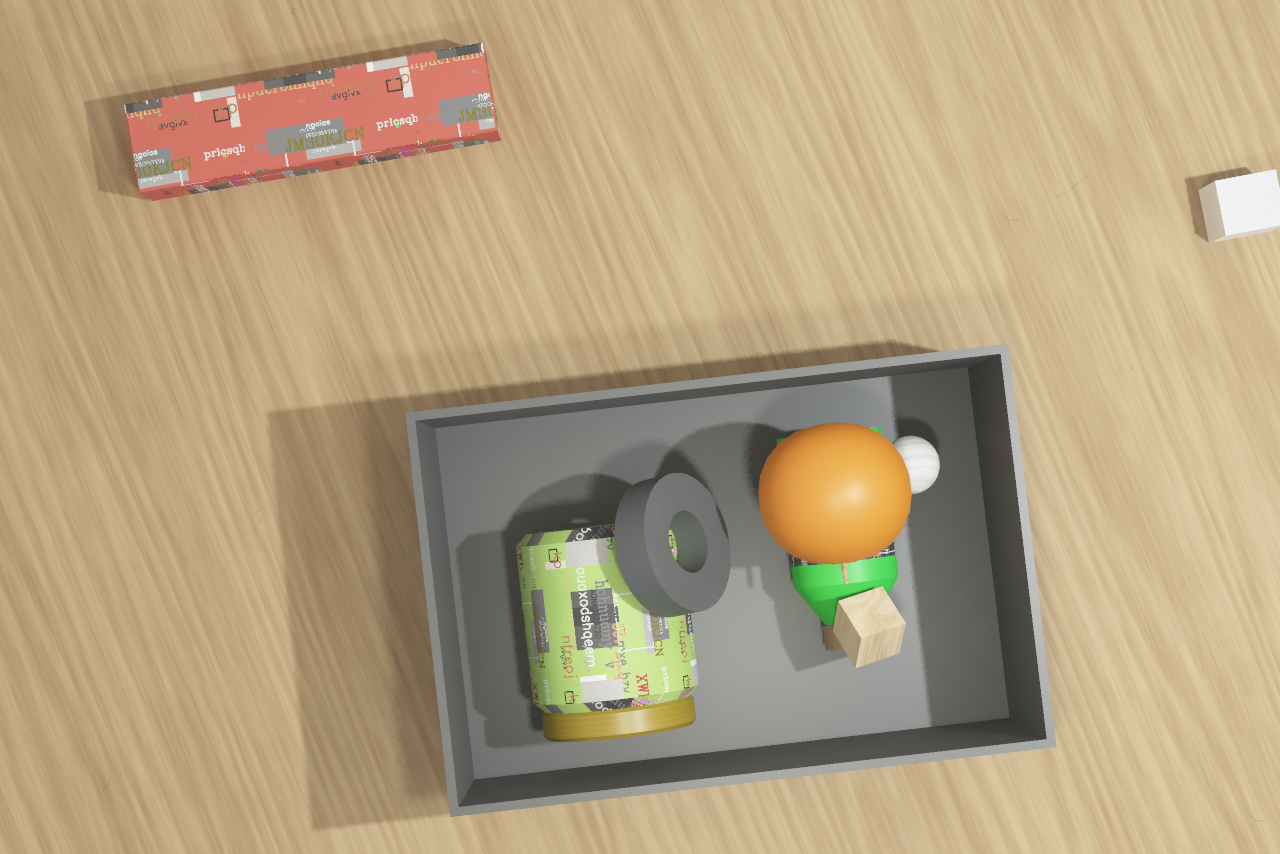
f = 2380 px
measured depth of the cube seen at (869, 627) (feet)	4
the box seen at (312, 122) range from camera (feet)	4
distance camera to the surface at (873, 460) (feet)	4
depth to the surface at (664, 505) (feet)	4
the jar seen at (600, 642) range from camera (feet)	4
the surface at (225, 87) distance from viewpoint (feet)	4
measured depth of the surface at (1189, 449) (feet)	4
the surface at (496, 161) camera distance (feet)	4
